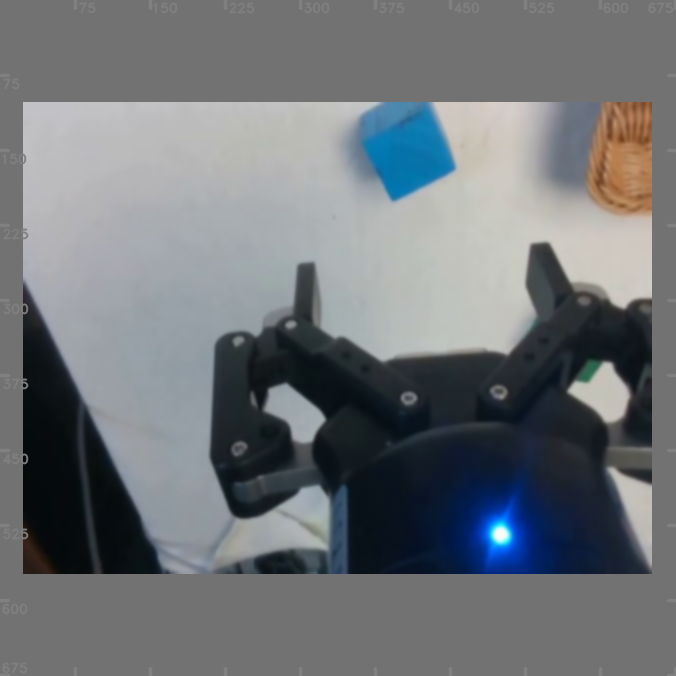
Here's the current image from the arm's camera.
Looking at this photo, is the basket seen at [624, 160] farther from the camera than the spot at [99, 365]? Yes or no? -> no
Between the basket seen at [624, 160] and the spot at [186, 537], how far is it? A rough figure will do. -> Going straight from the spot at [186, 537] to the basket seen at [624, 160] covers 671mm.
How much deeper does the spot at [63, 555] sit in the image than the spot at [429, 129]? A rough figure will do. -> How much farther the spot at [63, 555] is than the spot at [429, 129] from the camera: 719mm.
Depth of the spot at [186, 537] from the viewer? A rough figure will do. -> From where the picture was taken, the spot at [186, 537] is about 799mm away.
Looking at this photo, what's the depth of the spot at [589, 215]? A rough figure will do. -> The z-distance from the camera to the spot at [589, 215] is 480mm.
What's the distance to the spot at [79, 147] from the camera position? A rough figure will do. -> Measured from the camera, the spot at [79, 147] is 461mm away.
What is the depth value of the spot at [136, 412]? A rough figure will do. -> The distance between the lens and the spot at [136, 412] is 647mm.
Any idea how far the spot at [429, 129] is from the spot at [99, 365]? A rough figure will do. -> Measured in 3D, the distance from the spot at [429, 129] to the spot at [99, 365] is 401mm.
